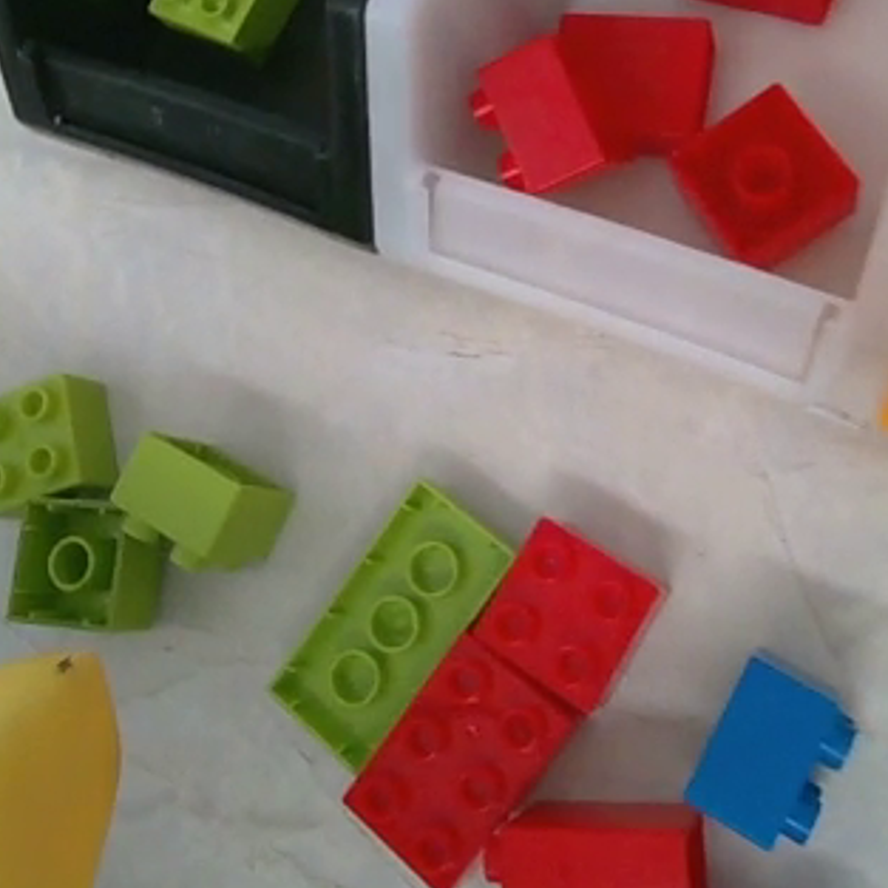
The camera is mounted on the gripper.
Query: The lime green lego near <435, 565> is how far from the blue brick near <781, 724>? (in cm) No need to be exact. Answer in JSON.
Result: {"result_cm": 9}
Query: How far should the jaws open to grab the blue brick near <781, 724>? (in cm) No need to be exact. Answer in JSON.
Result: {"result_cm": 2}
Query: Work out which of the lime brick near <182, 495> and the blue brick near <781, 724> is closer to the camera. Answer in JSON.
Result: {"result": "blue brick"}
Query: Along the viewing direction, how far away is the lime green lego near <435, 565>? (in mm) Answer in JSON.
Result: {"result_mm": 269}
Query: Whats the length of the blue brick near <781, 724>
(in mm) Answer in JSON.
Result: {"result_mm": 33}
